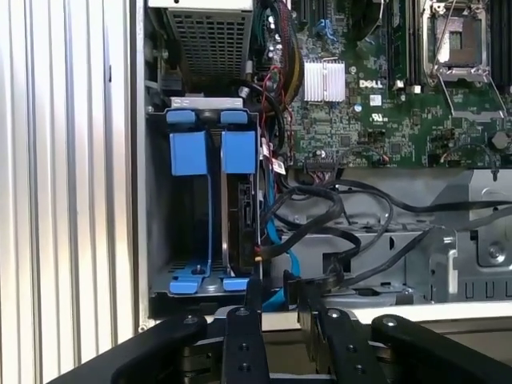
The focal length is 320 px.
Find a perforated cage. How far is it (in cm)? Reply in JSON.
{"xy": [214, 38], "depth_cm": 22.3}
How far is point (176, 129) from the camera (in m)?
0.197
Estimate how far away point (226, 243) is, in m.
0.205
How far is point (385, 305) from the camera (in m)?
0.218
